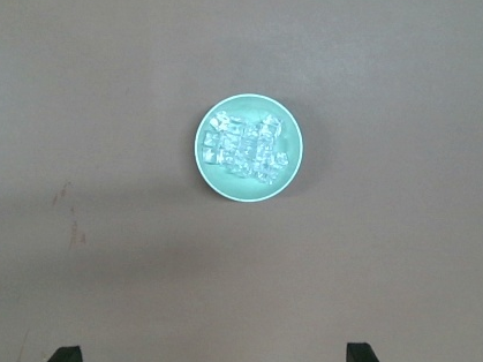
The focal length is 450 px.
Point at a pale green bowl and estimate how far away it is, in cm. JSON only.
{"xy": [248, 106], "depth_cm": 58.1}
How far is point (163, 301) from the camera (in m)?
0.65
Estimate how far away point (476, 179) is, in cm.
62.4
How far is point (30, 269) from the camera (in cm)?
63.3
